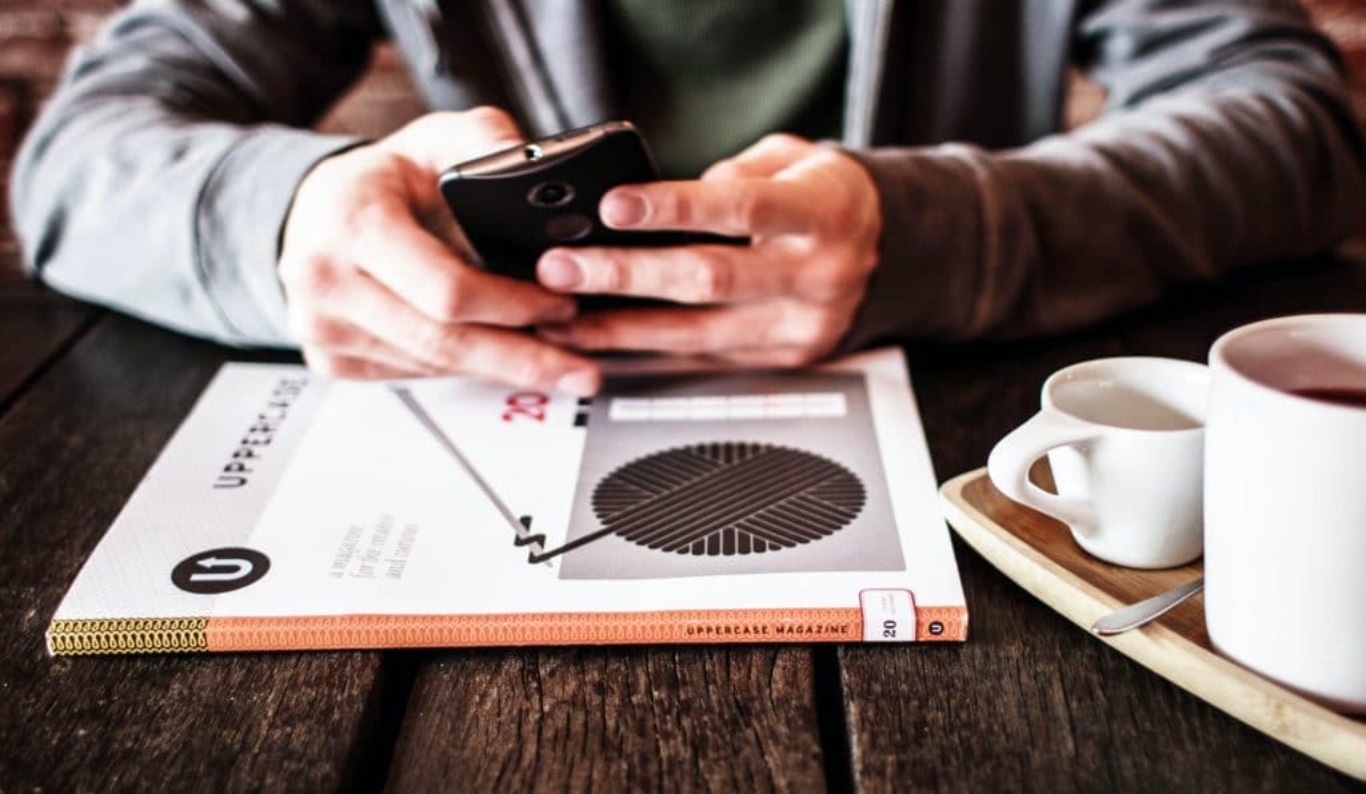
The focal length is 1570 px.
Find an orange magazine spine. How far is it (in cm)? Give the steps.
Position in the image: (484, 627)
Endpoints: (47, 634), (962, 621)
Size in the image = √((962 - 47)² + (634 - 621)²) = 915 px
True size ≈ 26.6 cm
Distance from the camera = focal length · true size / size in the image = 1570 · 26.6 / 915 = 45.6 cm
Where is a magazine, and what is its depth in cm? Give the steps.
Position in the image: (526, 514)
Endpoints: (96, 549), (935, 501)
Size in the image = √((935 - 96)² + (549 - 501)²) = 840 px
True size ≈ 27.0 cm
Distance from the camera = focal length · true size / size in the image = 1570 · 27.0 / 840 = 50.5 cm
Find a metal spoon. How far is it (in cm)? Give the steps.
Position in the image: (1145, 610)
Endpoints: (1093, 631), (1203, 583)
Size in the image = √((1203 - 1093)² + (631 - 583)²) = 120 px
True size ≈ 3.4 cm
Distance from the camera = focal length · true size / size in the image = 1570 · 3.4 / 120 = 44.5 cm
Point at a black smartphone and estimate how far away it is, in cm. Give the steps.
Position in the image: (552, 195)
Endpoints: (451, 210), (746, 239)
Size in the image = √((746 - 451)² + (239 - 210)²) = 296 px
True size ≈ 10.1 cm
Distance from the camera = focal length · true size / size in the image = 1570 · 10.1 / 296 = 53.6 cm
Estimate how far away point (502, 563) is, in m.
0.479
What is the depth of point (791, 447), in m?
0.538
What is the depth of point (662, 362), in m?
0.613
